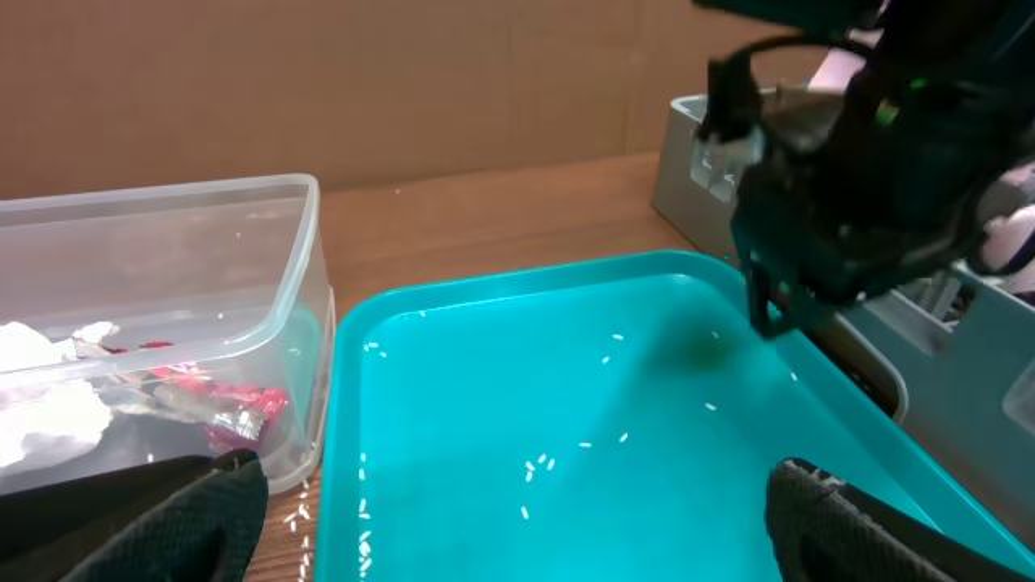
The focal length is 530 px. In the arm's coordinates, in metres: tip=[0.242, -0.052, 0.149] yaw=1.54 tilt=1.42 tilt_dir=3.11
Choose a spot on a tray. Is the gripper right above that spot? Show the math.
Tray: pixel (594, 364)
Where the gripper would land: below the image
Error right in the image ≈ 0.049 m
Error up in the image ≈ 0.197 m
Image right, in the arm's axes = (cos(yaw), sin(yaw)) = (cos(1.54), sin(1.54)) = (0.031, 1.000)
Image up, in the arm's axes = (-sin(yaw), cos(yaw)) = (-1.000, 0.031)
Move = error right × image right + error up × image up = 0.049 × (0.031, 1.000) + 0.197 × (-1.000, 0.031) = (-0.195, 0.055) m
Target = tip + move = (0.242, -0.052) + (-0.195, 0.055) = (0.047, 0.003) m
Length of the move = √((-0.195)² + 0.055²) = 0.203 m
Lined up (within 0.02 m)? 0.203 ≥ 0.02, so no
